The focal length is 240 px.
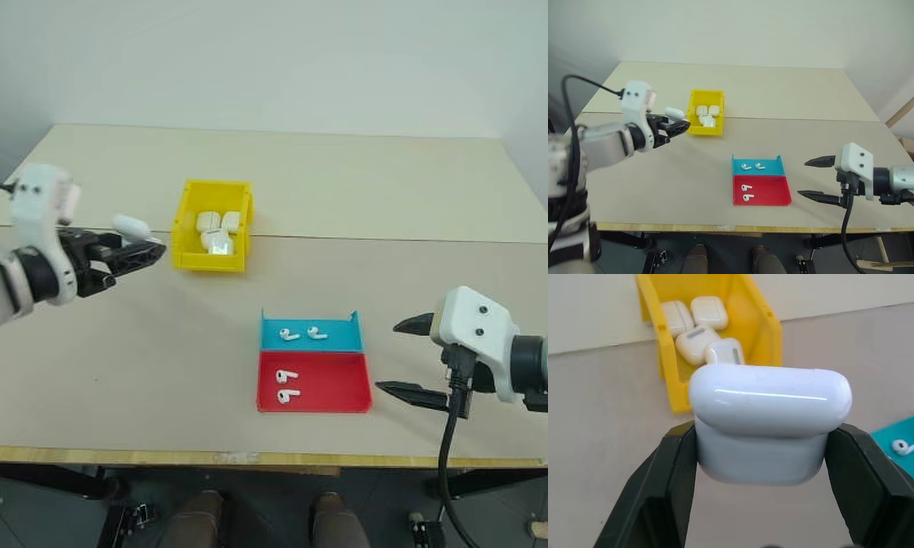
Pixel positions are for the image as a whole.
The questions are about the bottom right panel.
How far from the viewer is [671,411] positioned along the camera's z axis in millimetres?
267

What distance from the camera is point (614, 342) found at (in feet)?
1.020

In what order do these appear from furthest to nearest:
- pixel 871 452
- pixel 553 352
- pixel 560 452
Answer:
pixel 553 352
pixel 560 452
pixel 871 452

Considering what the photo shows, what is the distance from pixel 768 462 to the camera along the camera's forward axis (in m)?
0.085

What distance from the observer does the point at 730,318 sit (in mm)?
308

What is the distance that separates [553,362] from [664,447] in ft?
0.943

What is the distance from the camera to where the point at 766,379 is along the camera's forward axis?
73 millimetres

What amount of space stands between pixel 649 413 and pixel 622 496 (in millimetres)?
208

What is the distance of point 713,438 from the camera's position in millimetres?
84

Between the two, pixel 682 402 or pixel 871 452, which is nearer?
pixel 871 452

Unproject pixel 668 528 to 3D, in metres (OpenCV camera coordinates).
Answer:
(-0.017, 0.032, 0.064)

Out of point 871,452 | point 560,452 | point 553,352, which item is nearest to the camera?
point 871,452

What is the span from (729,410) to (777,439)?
21 mm

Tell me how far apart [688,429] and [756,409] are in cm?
2.9

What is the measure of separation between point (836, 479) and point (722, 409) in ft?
0.156

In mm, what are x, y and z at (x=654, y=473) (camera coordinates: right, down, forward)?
(-21, 17, 65)

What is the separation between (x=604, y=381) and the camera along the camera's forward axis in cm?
27.8

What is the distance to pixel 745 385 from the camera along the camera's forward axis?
0.072 m

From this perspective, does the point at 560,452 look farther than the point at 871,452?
Yes

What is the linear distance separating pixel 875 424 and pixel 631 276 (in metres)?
0.346

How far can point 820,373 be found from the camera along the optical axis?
76 mm

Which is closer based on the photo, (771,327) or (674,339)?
(771,327)

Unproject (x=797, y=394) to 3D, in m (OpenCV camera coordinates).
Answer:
(0.020, -0.005, 0.071)
